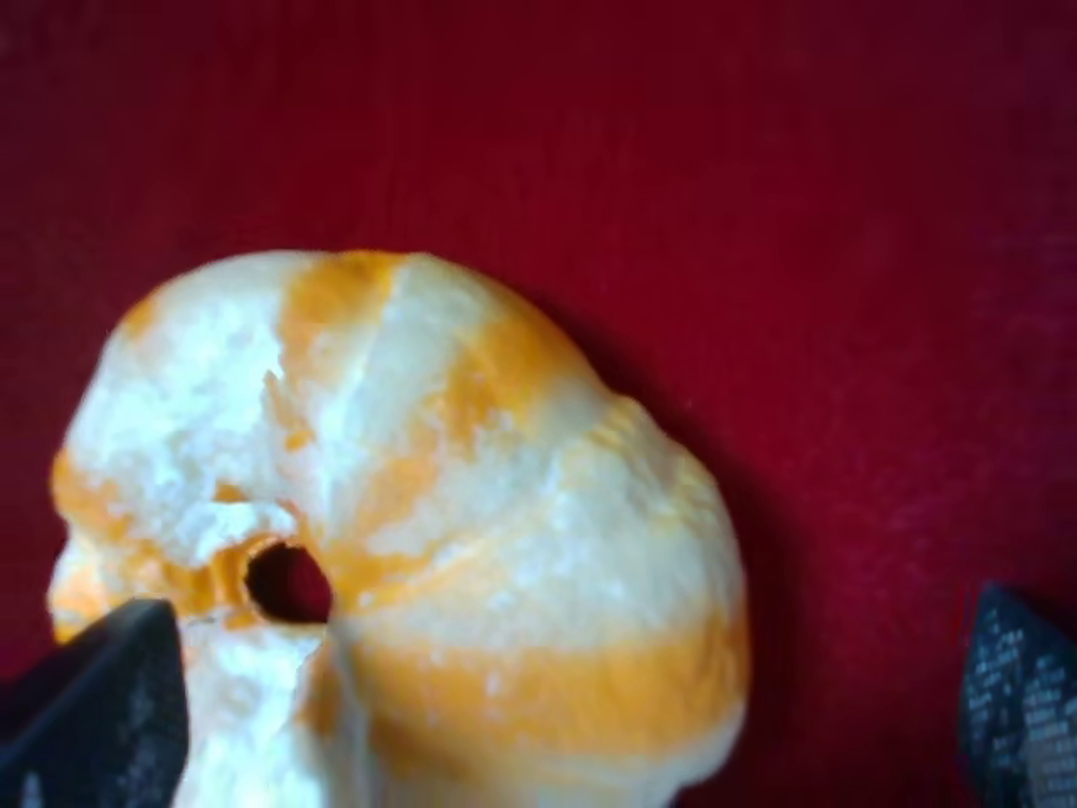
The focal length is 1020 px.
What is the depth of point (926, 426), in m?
0.177
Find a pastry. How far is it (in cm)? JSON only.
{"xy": [456, 539], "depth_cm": 12.8}
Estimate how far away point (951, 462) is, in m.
0.178
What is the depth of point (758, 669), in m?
0.180
